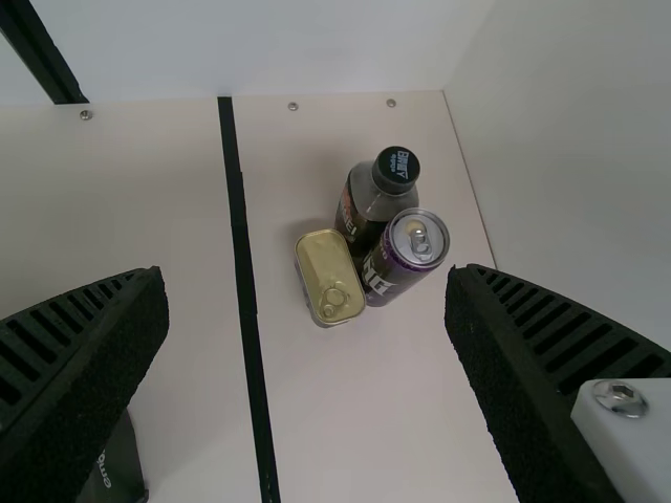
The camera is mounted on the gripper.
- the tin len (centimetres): 10.2
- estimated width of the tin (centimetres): 5.8
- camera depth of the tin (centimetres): 43.5
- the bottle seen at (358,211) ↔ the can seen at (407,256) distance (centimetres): 7.3
